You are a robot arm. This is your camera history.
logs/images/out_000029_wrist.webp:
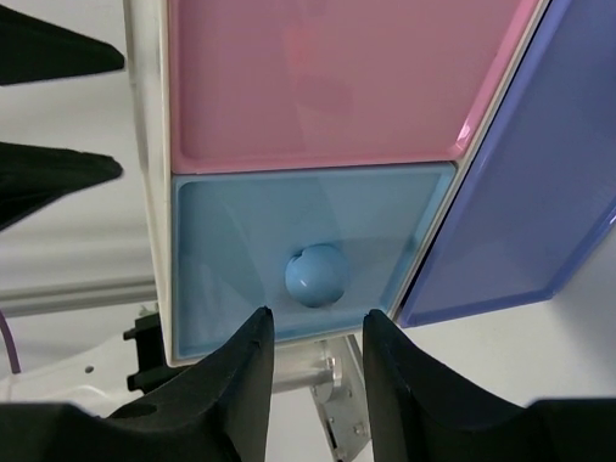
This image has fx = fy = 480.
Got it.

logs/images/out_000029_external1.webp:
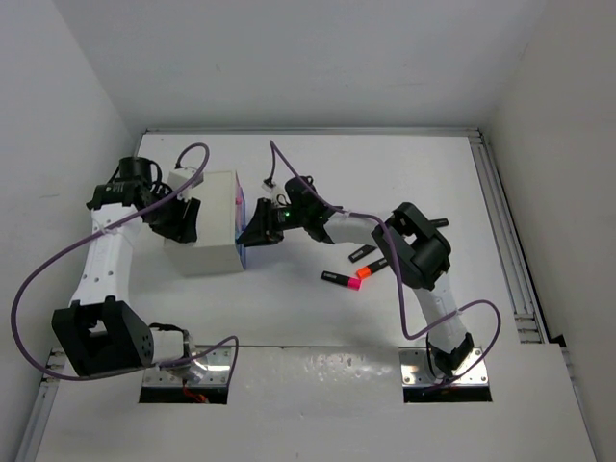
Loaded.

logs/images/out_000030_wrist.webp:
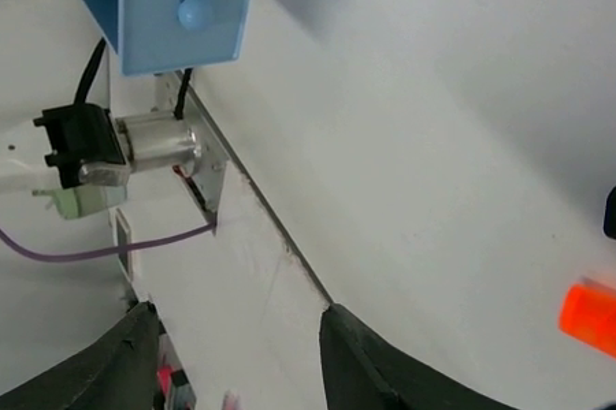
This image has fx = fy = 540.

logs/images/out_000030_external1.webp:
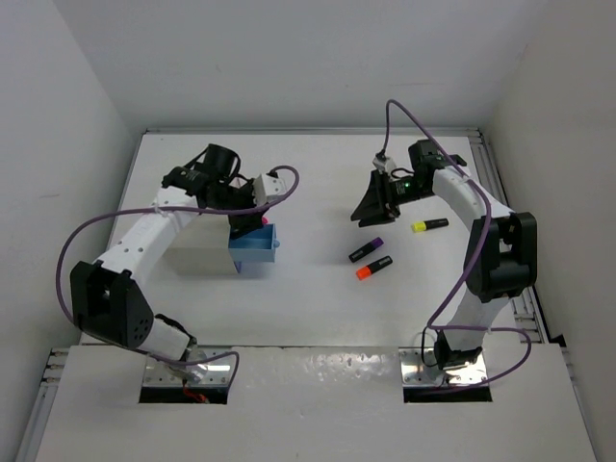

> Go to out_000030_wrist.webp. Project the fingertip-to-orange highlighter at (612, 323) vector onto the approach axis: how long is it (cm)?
4.0 centimeters.
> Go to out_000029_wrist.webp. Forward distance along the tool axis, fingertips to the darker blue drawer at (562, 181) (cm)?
2.7 centimeters.
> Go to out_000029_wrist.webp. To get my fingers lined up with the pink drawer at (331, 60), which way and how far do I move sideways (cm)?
Right 0.4 centimeters.
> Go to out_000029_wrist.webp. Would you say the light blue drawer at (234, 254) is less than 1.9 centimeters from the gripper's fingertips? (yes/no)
No.
